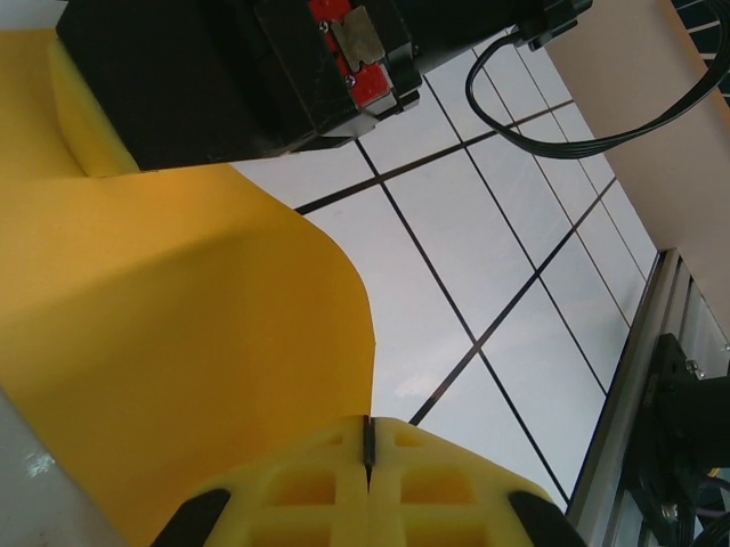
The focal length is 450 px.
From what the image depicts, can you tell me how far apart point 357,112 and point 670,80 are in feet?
1.942

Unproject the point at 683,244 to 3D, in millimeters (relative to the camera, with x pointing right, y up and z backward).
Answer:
(412, 41, -573)

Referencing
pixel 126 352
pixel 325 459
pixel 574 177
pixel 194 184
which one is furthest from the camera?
pixel 574 177

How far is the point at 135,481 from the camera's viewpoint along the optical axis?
4.71 inches

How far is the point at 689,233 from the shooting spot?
0.565 meters

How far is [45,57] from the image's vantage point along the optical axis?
140 millimetres

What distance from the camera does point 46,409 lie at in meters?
0.112

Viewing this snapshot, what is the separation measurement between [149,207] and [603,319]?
1.098 feet

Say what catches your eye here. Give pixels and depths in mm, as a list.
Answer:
- rail (639, 388): 341 mm
- paper (172, 342): 139 mm

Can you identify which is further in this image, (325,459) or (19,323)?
(19,323)

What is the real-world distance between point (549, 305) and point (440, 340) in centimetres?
12.1

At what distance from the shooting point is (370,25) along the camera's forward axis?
7.7 cm

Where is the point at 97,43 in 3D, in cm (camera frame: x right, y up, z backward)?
(-6.1, 5.3, -10.2)

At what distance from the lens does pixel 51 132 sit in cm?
13.4

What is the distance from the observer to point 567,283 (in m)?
0.332

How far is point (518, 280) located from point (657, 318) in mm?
236

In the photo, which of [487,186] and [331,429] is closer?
[331,429]

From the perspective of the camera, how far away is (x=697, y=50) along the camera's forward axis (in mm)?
489
